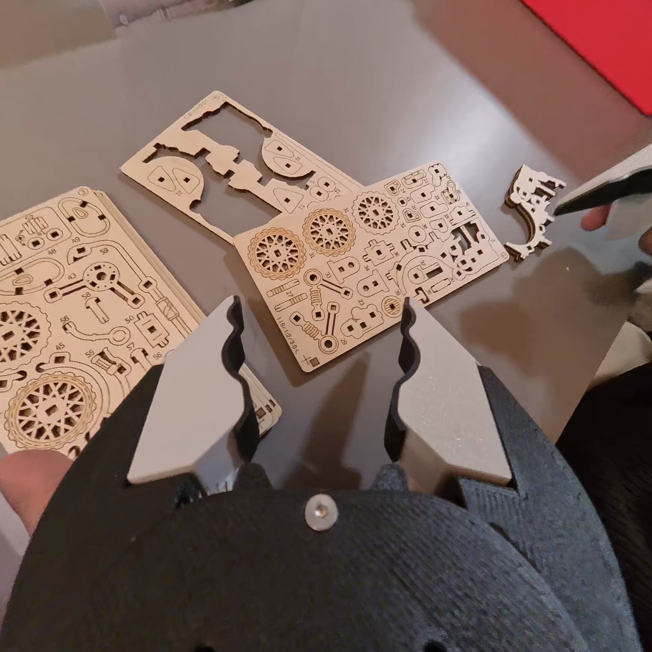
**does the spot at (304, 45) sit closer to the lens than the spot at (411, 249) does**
No

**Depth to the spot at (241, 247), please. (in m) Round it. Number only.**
0.16

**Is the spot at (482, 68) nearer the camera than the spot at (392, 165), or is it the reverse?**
spot at (392, 165)

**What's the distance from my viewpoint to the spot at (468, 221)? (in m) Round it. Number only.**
0.20

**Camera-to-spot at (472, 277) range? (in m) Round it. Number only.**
0.19

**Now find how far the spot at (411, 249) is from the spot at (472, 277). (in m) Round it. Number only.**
0.05

